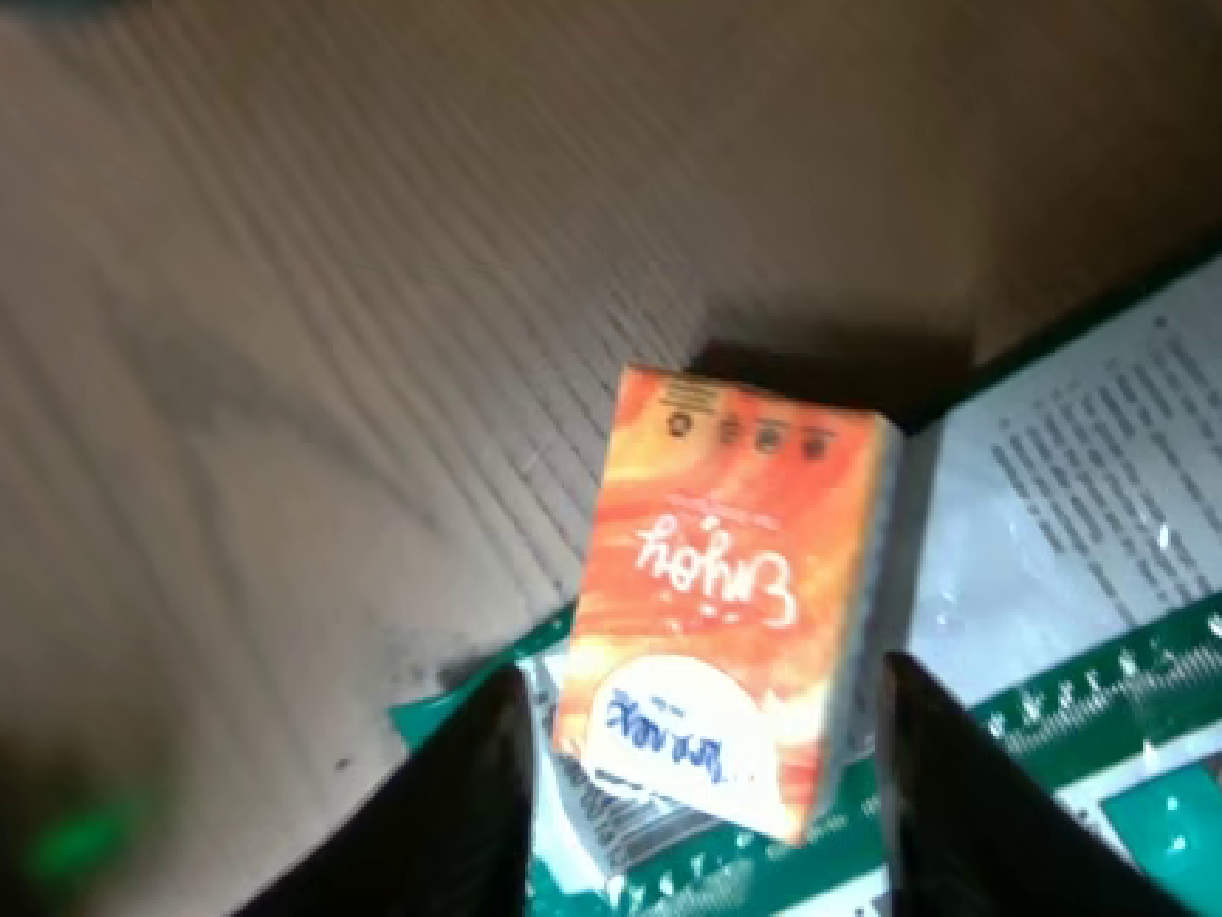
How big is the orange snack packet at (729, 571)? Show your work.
Physical span ≈ 7.3 cm
Endpoints: (683, 803), (764, 396)
Span in pixels = √((764 − 683)² + (803 − 396)²) = 415 px
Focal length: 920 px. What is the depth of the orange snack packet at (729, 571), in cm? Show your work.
Depth = focal length × physical span ÷ span in pixels = 920 × 7.3 ÷ 415 = 16.2 cm
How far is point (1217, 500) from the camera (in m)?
0.158
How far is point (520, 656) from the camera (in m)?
0.209
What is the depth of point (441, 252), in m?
0.213
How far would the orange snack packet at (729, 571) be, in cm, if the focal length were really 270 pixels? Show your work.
Depth = focal length × physical span ÷ span in pixels = 270 × 7.3 ÷ 415 = 4.7 cm
